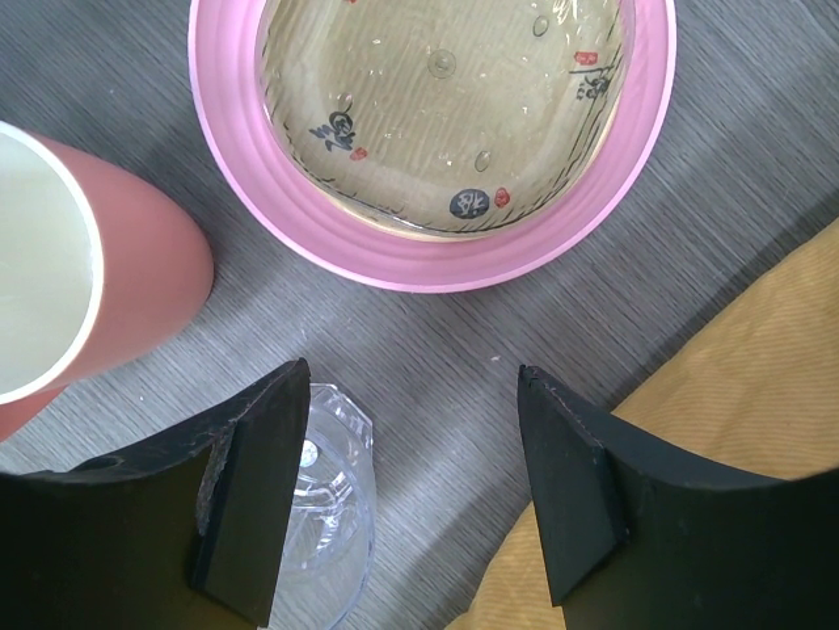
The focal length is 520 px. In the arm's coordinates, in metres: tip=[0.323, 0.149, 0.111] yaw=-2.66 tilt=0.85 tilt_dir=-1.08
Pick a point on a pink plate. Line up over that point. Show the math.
Pink plate: at (365, 255)
Where the gripper would land: (416, 347)
Error right in the image ~ -0.022 m
Error up in the image ~ 0.041 m
Image right, in the arm's axes = (cos(yaw), sin(yaw)) = (cos(-2.66), sin(-2.66)) = (-0.886, -0.463)
Image up, in the arm's axes = (-sin(yaw), cos(yaw)) = (0.463, -0.886)
Move = error right * image right + error up * image up = -0.022 * (-0.886, -0.463) + 0.041 * (0.463, -0.886) = (0.038, -0.026) m
New position = tip + move = (0.323, 0.149) + (0.038, -0.026) = (0.361, 0.123) m
Distance to move = sqrt(0.038**2 + (-0.026)**2) = 0.046 m
Lined up already (within 0.02 m)? 0.046 >= 0.02, so no
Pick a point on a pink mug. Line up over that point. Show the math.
Pink mug: at (106, 265)
Where the gripper would land: (416, 347)
Error right in the image ~ -0.086 m
Error up in the image ~ 0.032 m
Image right, in the arm's axes = (cos(yaw), sin(yaw)) = (cos(-2.66), sin(-2.66)) = (-0.886, -0.463)
Image up, in the arm's axes = (-sin(yaw), cos(yaw)) = (0.463, -0.886)
Move = error right * image right + error up * image up = -0.086 * (-0.886, -0.463) + 0.032 * (0.463, -0.886) = (0.091, 0.011) m
New position = tip + move = (0.323, 0.149) + (0.091, 0.011) = (0.414, 0.160) m
Distance to move = sqrt(0.091**2 + 0.011**2) = 0.092 m
Lined up already (within 0.02 m)? 0.092 >= 0.02, so no
